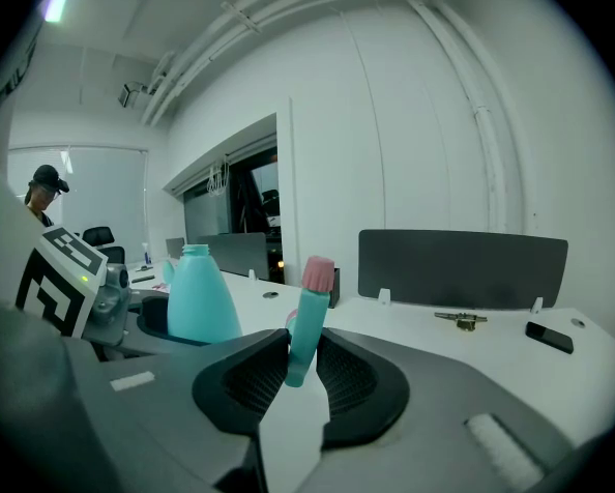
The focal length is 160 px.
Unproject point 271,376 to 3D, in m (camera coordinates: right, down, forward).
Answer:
(-0.022, 0.081, 0.079)

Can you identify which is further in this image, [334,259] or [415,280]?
[334,259]

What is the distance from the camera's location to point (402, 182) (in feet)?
1.985

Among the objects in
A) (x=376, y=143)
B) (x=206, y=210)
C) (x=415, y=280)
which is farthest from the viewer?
(x=206, y=210)

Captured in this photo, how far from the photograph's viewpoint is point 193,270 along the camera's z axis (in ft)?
0.402

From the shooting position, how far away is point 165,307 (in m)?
0.135

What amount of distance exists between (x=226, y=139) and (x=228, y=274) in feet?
3.288

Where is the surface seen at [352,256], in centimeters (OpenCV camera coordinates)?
(22.2, 4.8, 75.5)

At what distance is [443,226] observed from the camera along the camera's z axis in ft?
1.829

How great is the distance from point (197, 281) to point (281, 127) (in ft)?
3.181

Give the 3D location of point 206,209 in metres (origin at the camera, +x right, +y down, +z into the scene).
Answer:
(-1.278, -0.470, 1.745)

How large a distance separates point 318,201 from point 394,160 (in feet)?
1.356

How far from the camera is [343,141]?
2.208ft

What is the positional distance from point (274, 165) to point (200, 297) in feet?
4.744

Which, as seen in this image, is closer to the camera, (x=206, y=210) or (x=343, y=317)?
(x=343, y=317)

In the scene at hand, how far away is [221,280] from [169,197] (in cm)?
267.3

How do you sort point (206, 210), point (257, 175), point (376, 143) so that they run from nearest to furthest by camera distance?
point (376, 143), point (257, 175), point (206, 210)

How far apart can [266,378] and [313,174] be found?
83.1 cm

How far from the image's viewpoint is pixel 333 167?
0.718 metres

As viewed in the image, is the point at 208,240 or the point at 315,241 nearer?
the point at 315,241

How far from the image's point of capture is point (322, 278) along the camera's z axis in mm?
86

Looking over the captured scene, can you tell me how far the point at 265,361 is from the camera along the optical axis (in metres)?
0.074

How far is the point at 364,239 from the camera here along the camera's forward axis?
1.587ft
